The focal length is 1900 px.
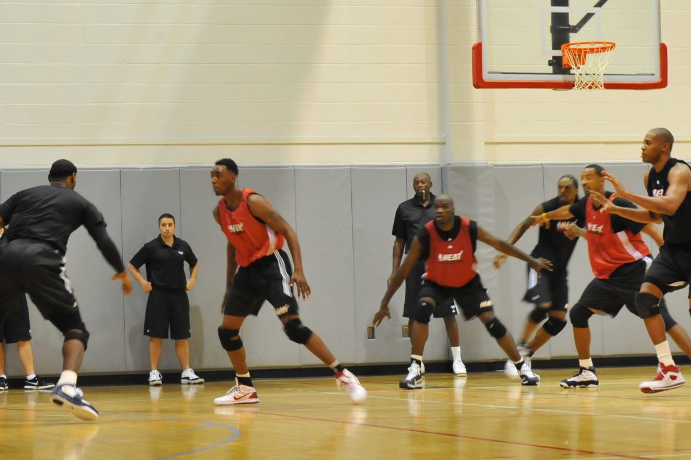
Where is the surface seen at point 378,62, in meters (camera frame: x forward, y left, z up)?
(25.15, -0.44, 2.22)

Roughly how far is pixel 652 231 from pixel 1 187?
8.50 m

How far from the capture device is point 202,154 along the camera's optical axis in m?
24.2

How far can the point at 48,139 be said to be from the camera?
23.4 meters

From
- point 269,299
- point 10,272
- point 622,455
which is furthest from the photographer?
point 269,299

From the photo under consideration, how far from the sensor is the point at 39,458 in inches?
375

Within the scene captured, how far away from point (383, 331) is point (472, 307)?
277 inches

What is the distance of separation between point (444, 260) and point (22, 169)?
24.3 feet

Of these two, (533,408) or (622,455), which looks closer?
(622,455)

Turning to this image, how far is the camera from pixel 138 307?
926 inches

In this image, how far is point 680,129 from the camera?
86.3ft

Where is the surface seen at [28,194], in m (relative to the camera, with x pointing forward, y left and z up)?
(13.47, 2.24, 0.25)

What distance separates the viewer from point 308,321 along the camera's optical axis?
2418cm

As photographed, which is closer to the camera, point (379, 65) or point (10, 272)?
point (10, 272)

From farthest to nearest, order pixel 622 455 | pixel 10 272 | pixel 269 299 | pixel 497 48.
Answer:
pixel 497 48 > pixel 269 299 > pixel 10 272 > pixel 622 455

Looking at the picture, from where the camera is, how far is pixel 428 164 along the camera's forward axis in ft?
82.5

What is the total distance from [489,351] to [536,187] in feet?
7.69

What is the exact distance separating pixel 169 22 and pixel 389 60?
3.05 meters

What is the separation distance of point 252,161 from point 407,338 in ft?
10.1

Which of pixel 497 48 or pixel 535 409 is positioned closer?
pixel 535 409

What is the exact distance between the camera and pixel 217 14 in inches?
960

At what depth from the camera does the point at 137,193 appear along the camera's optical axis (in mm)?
23699

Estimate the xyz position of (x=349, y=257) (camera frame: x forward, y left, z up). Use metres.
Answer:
(24.64, -0.05, -0.36)
